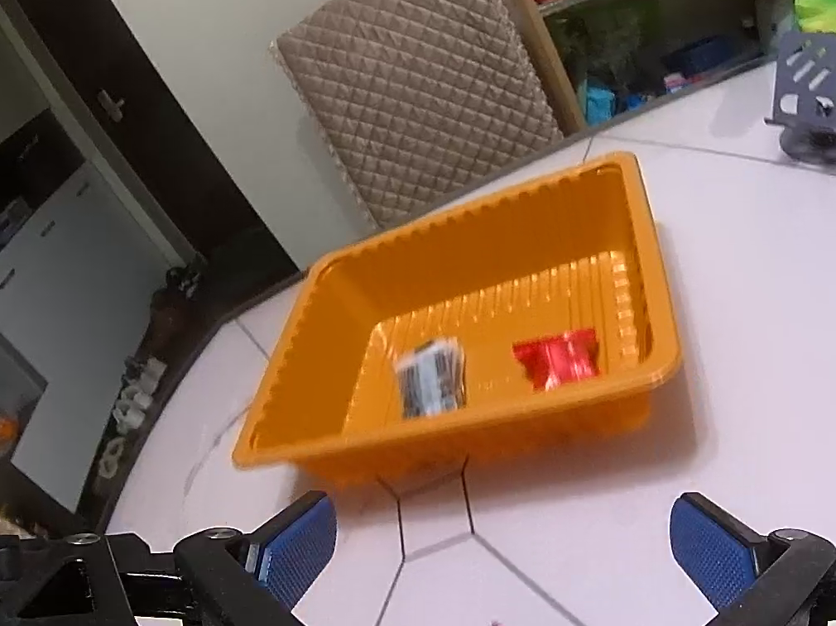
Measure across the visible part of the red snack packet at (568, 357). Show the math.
Real size ≈ 4.5 cm
Opposite edges: (524, 368), (596, 351)
Size in the image = √((596 − 524)² + (368 − 351)²) = 74 px
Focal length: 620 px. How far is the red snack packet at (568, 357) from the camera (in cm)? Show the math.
Depth = focal length × real size / size in the image = 620 × 4.5 / 74 = 37.7 cm
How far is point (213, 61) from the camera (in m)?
1.171
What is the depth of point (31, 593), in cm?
6.2
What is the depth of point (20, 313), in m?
1.821
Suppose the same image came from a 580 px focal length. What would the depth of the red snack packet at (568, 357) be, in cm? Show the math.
Depth = focal length × real size / size in the image = 580 × 4.5 / 74 = 35.3 cm
